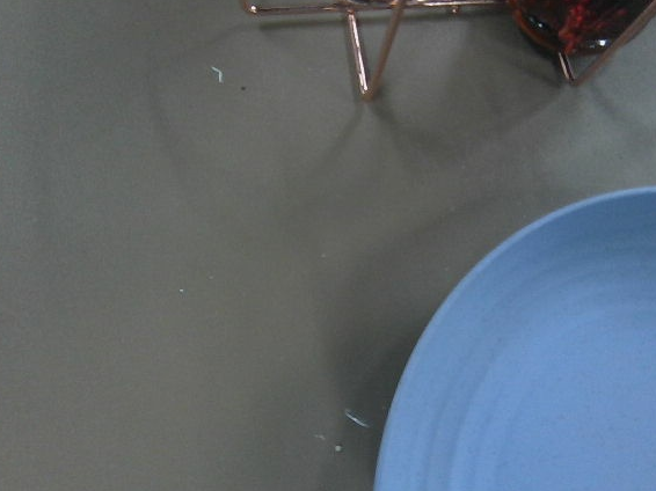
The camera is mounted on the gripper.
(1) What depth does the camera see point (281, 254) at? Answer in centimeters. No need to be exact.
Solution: Approx. 20 cm
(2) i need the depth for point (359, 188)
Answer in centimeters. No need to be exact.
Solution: Approx. 21 cm
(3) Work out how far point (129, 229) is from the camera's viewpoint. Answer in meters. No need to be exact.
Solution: Approx. 0.20 m
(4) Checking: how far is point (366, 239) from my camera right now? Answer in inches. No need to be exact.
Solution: Approx. 8 in
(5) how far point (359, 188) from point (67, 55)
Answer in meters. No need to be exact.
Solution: Approx. 0.13 m
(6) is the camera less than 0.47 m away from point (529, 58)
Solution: Yes
